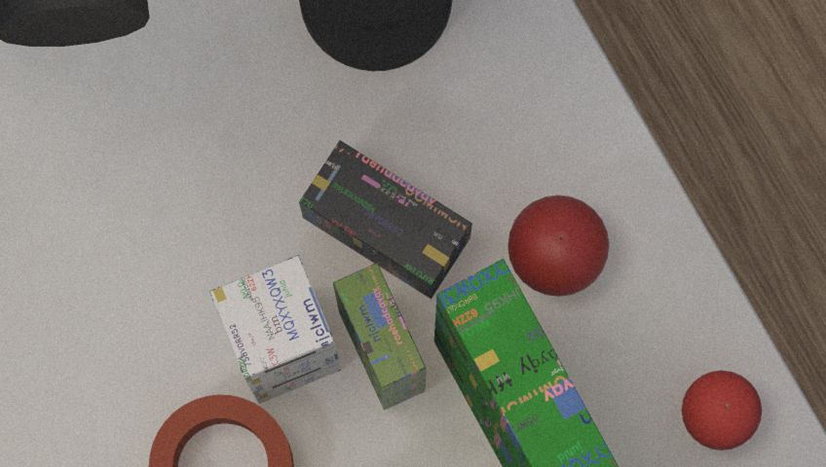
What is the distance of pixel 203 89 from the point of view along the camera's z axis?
7.332 ft

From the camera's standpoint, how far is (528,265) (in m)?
2.15

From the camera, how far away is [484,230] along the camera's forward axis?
2.22 m

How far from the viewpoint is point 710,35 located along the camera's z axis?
298.0 centimetres

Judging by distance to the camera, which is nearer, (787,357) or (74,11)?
(74,11)

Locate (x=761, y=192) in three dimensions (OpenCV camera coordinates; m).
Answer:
(0.383, -0.046, 2.951)

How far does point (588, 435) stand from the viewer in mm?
1904

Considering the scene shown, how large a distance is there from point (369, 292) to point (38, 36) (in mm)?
427

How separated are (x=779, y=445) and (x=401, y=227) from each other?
1.178ft

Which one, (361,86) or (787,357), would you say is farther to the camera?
(787,357)

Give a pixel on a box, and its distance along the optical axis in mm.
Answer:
(277,329), 2007 mm

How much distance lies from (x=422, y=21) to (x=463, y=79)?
64 mm

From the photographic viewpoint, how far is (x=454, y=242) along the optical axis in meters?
2.13

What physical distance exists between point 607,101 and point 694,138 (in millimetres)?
743

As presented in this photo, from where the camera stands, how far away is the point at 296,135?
87.74 inches

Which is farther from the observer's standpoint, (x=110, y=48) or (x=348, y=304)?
(x=110, y=48)

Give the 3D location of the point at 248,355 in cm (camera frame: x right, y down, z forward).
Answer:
(-12.3, 9.1, 200.4)

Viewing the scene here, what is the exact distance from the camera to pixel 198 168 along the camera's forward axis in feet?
7.30
